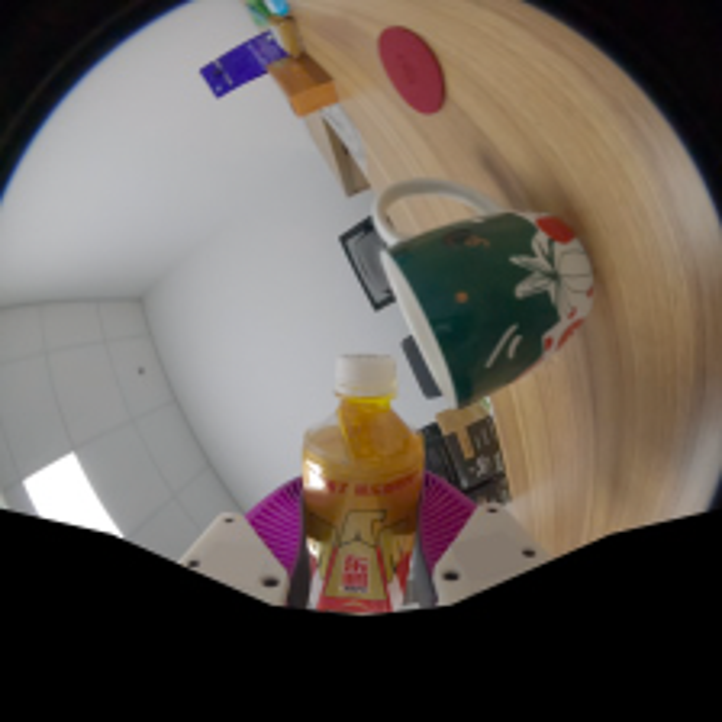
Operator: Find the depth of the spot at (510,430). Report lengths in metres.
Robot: 0.39
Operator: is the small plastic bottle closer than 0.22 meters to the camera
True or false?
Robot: True.
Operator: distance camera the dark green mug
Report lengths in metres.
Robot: 0.08
